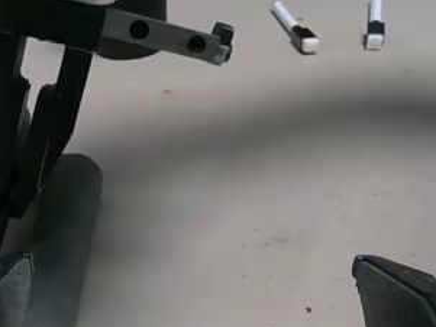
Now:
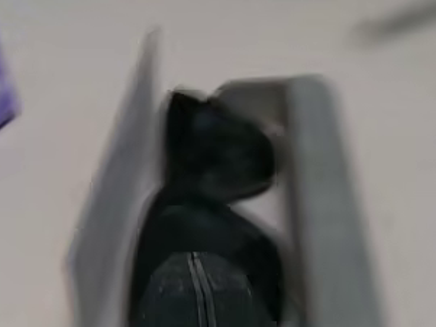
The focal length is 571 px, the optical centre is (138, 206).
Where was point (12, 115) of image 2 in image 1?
out of view
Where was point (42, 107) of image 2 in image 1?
out of view
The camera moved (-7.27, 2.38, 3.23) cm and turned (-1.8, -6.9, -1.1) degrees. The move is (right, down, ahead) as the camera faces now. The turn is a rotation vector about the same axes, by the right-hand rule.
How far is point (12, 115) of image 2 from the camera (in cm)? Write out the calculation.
Same point in image 1: out of view, so can't triangulate
Estimated depth ≈ 31.6 cm
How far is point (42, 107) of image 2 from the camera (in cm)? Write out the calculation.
Same point in image 1: out of view, so can't triangulate
Estimated depth ≈ 32.6 cm
